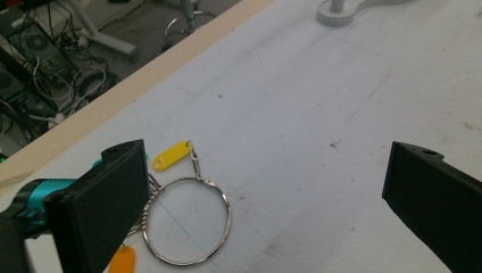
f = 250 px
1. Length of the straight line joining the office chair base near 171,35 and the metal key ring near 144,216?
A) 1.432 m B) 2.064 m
A) 1.432 m
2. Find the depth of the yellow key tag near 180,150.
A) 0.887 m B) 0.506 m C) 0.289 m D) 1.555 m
C) 0.289 m
